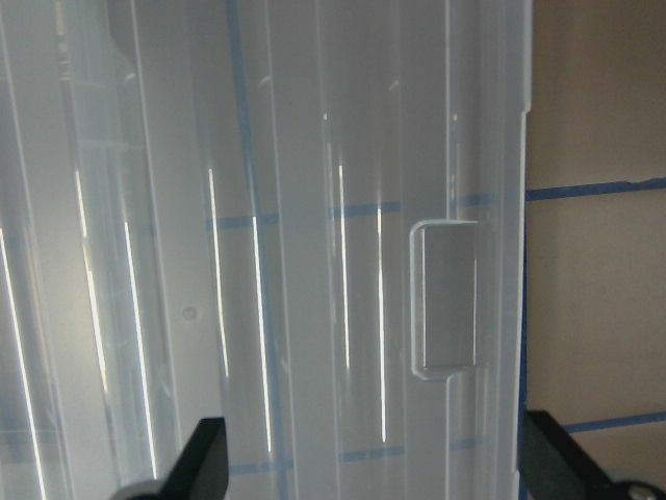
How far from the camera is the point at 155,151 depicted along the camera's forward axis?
406 millimetres

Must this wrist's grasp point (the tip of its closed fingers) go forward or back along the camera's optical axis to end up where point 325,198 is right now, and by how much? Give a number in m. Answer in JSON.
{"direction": "forward", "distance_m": 0.267}

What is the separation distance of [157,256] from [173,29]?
7.39 inches

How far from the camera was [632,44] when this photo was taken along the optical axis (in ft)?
1.393

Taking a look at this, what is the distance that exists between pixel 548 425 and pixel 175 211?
13.95 inches

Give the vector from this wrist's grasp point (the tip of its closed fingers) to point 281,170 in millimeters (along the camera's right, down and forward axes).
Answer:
(-58, -127, 259)

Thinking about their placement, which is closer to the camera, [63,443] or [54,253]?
[54,253]

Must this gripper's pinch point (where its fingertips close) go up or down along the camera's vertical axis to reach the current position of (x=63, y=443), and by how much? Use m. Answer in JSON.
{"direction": "down", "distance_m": 0.117}

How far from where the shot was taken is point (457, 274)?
449mm

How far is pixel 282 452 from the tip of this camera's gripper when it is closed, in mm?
342

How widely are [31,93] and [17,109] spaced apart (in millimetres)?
19

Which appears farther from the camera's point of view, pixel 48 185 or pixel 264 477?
pixel 264 477

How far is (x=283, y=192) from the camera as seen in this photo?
423 mm

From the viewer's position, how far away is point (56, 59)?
0.383 m

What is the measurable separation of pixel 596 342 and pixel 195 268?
1.279 feet

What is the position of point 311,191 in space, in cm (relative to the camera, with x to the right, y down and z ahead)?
(-2.1, -5.2, 42.4)

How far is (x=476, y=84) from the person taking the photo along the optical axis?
0.420 meters

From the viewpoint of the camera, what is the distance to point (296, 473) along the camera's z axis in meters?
0.471

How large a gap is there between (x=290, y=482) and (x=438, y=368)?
18.3cm

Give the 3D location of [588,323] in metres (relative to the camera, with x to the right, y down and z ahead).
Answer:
(0.246, 0.071, 0.469)

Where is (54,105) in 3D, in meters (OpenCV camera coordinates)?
(-0.227, -0.117, 0.390)

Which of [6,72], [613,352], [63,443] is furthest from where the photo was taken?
[613,352]

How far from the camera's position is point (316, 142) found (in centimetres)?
41.8

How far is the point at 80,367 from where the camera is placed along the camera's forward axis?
0.421 metres

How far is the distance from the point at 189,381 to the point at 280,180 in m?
0.202

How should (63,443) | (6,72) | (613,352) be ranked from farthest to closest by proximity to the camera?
(613,352)
(63,443)
(6,72)
